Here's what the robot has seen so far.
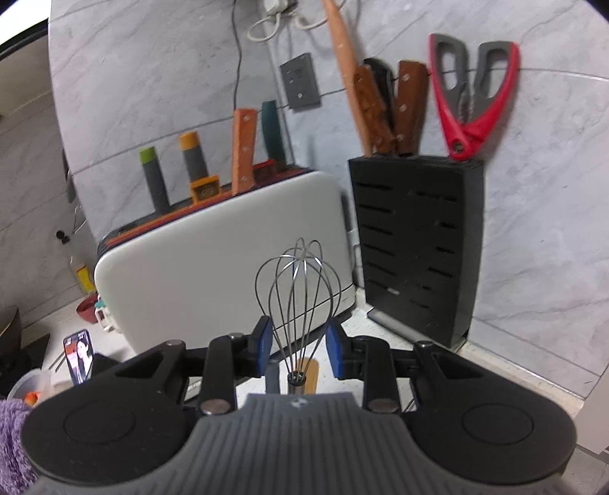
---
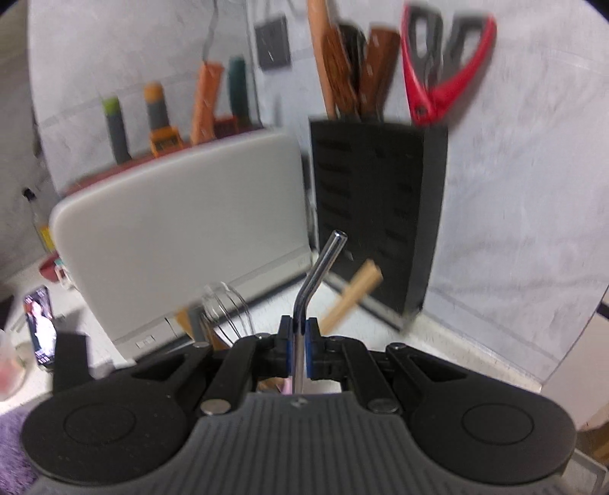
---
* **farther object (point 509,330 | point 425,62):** point 509,330
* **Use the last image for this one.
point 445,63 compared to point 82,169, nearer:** point 445,63
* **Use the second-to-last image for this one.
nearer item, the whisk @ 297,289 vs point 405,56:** point 405,56
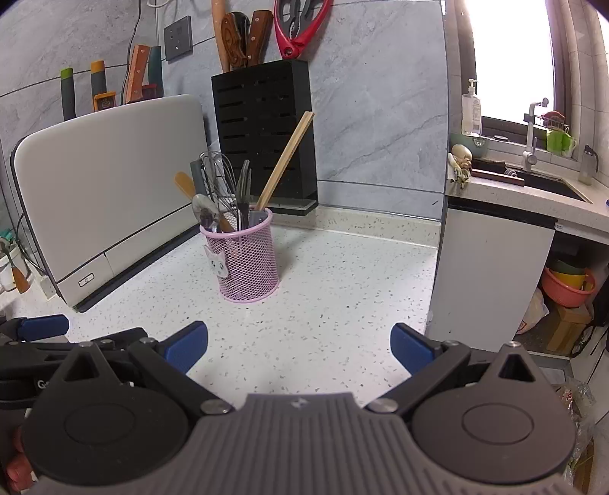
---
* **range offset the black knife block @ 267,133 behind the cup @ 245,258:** 4 inches
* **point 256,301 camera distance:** 14 inches
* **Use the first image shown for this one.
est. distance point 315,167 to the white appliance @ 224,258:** 10 inches
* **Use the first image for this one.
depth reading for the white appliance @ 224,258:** 14 inches
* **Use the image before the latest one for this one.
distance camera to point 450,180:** 10 inches
